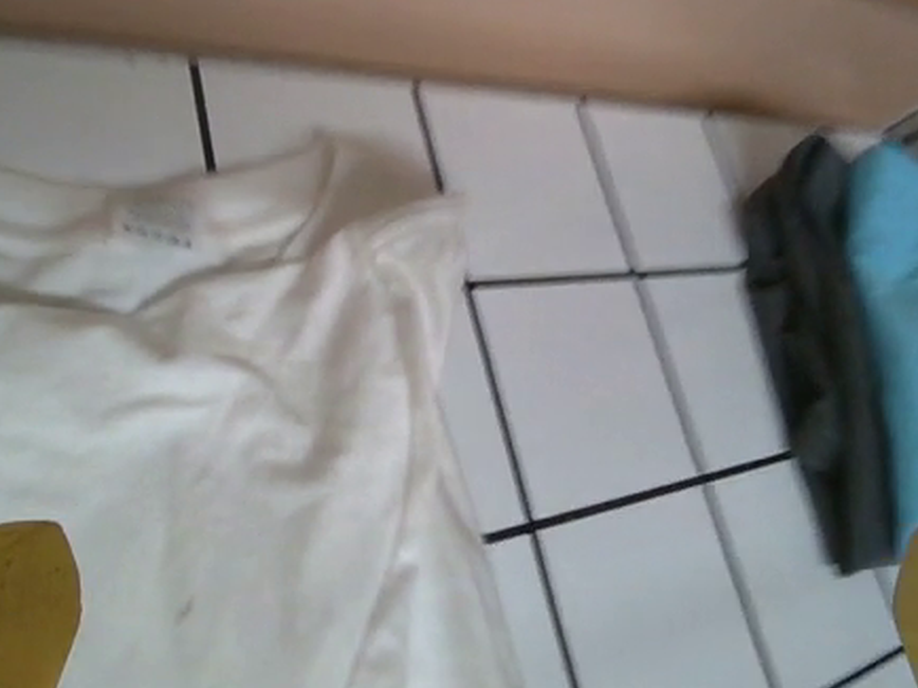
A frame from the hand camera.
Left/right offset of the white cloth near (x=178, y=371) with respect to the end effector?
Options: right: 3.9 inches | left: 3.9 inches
left: 3.9 inches

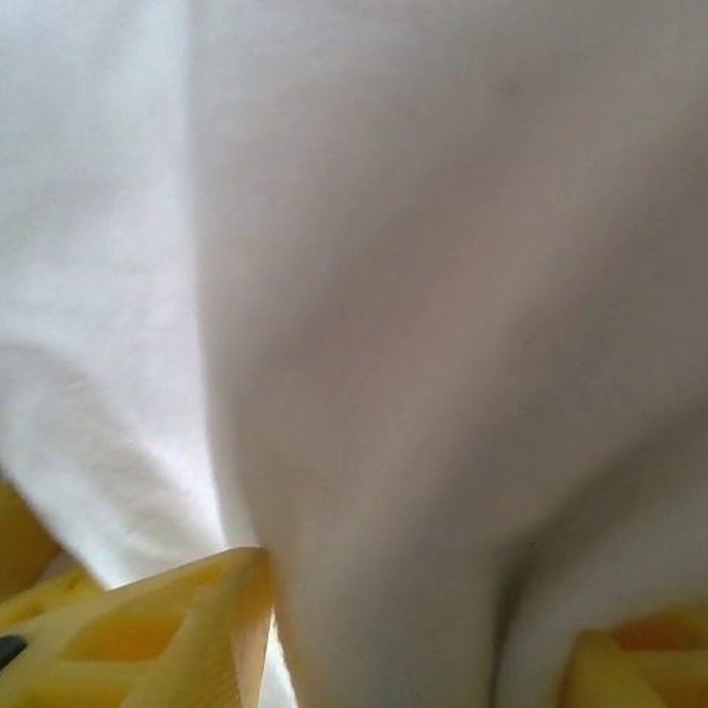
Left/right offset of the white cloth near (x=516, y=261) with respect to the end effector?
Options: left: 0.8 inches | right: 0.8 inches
right: 0.8 inches

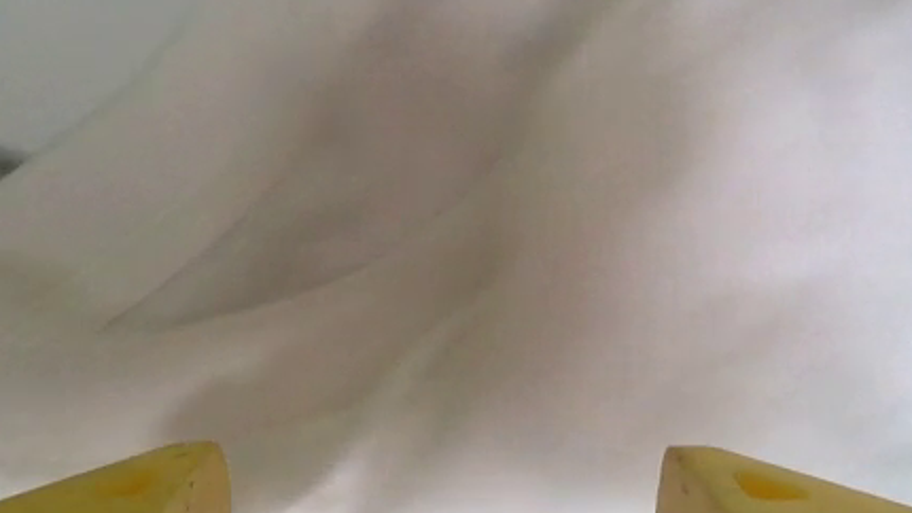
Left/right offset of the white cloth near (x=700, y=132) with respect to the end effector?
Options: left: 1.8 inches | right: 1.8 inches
right: 1.8 inches

